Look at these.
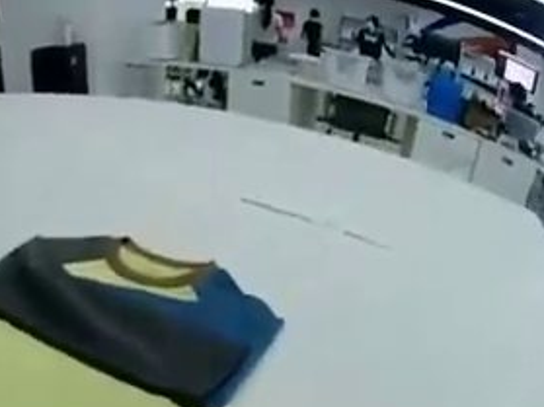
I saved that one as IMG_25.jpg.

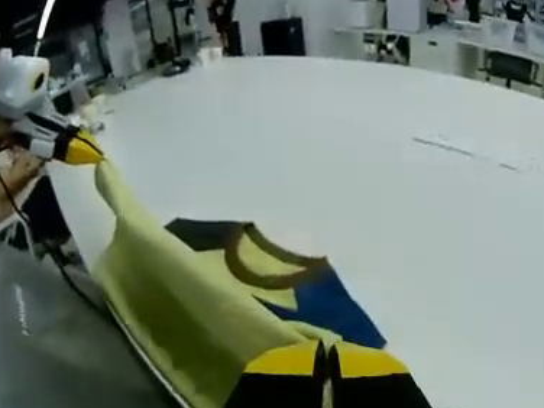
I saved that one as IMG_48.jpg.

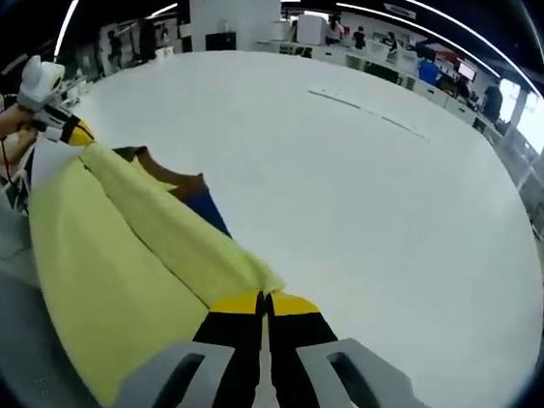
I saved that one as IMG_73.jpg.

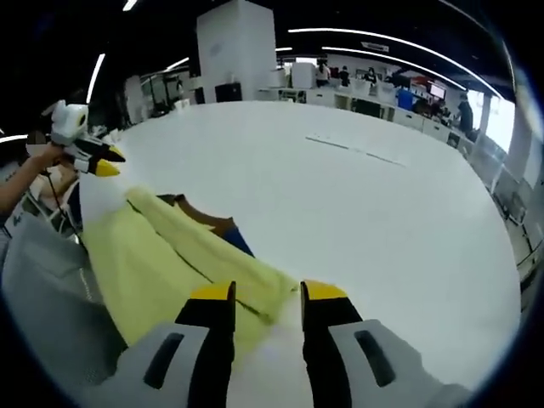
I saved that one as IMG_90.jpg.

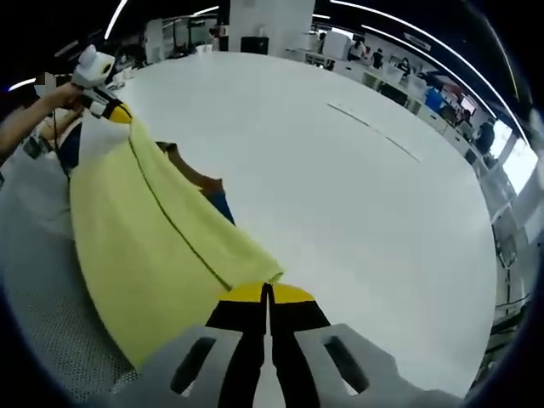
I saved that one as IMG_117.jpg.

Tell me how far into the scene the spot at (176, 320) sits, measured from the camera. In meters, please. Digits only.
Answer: 0.11
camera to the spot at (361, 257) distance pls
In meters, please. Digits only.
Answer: 0.17
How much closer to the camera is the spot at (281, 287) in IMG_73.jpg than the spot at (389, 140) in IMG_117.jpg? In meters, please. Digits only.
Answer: 0.22
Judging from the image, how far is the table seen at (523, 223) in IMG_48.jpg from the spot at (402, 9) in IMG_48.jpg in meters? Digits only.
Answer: 2.36
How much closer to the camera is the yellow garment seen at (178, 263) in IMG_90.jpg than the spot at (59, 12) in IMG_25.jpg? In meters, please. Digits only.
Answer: 2.40
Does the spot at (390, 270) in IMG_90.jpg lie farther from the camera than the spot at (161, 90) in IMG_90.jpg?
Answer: No.
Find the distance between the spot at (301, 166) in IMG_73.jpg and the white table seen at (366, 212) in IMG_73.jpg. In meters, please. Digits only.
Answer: 0.09
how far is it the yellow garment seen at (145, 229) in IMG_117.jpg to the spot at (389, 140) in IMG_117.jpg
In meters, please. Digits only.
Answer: 0.49
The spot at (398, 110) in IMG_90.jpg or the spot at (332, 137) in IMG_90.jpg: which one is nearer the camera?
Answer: spot at (332, 137) in IMG_90.jpg
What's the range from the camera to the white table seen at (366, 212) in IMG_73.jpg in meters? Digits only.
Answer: 0.18
